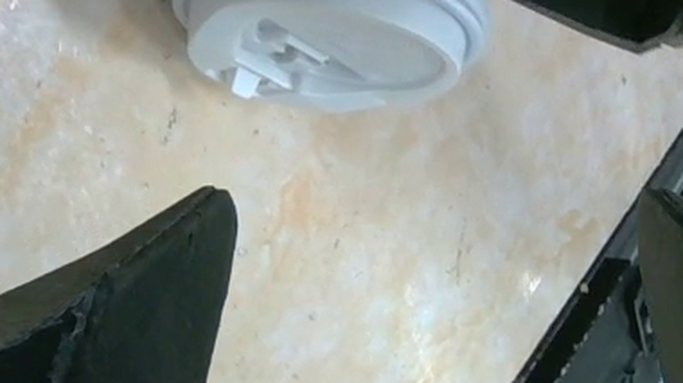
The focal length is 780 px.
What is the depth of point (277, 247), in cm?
27.9
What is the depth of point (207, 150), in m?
0.25
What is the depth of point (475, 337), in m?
0.38
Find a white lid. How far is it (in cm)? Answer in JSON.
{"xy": [338, 26], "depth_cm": 20.1}
